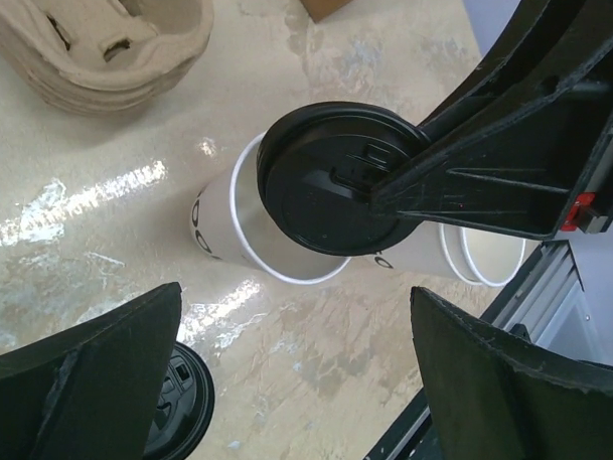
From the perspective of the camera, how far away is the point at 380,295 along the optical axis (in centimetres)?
39.7

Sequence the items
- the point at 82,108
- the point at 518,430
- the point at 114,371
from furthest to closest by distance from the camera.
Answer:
the point at 82,108 → the point at 114,371 → the point at 518,430

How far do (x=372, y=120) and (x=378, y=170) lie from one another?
0.02 meters

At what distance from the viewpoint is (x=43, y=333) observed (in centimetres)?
24.0

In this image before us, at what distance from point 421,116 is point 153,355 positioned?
412 mm

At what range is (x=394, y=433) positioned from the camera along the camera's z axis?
39.5cm

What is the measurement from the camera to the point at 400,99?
432mm

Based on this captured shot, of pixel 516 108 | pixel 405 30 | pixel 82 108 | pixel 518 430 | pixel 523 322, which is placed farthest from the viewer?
pixel 523 322

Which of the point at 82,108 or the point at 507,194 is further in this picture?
the point at 82,108

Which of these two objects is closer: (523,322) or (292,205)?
(292,205)

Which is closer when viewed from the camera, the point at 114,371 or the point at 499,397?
the point at 499,397

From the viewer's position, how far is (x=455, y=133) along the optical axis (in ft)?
0.52

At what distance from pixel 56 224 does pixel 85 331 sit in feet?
0.60

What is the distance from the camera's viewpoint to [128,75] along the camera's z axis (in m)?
0.20

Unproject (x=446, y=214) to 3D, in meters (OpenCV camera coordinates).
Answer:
(0.063, -0.007, 0.174)

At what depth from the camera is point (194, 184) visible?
298 millimetres

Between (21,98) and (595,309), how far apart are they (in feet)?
2.66

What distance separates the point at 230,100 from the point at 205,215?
12.4cm

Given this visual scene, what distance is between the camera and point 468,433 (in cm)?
9.2

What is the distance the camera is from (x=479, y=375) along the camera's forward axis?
0.09 meters

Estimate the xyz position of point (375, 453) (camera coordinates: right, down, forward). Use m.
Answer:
(0.068, 0.219, 0.381)

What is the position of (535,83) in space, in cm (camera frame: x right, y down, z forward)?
(8.3, -5.3, 13.9)

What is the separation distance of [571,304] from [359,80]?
0.51 metres
